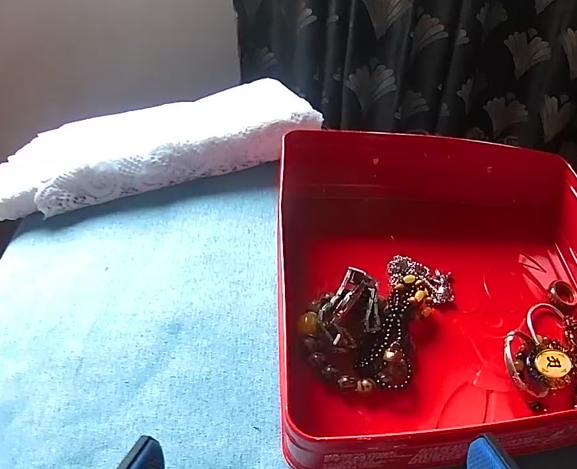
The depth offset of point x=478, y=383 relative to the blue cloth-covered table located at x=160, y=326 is -35 mm.
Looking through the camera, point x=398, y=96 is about 832 mm away.
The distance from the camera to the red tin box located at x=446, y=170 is 314 mm.
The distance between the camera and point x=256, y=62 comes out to 885 mm.
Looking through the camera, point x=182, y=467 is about 183 mm away.
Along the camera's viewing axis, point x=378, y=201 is 335 mm out.
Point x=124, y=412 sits 206 mm from the camera.
